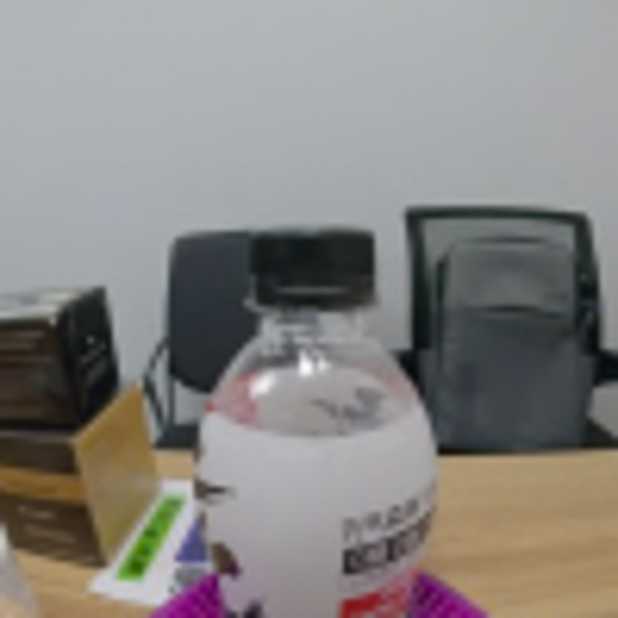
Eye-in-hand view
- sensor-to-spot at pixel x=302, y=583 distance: 0.09 m.
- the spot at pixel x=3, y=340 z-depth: 0.28 m.
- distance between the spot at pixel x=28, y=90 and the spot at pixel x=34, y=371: 1.56 m.
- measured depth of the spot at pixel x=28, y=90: 1.45 m.
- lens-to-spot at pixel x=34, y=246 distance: 1.58 m.
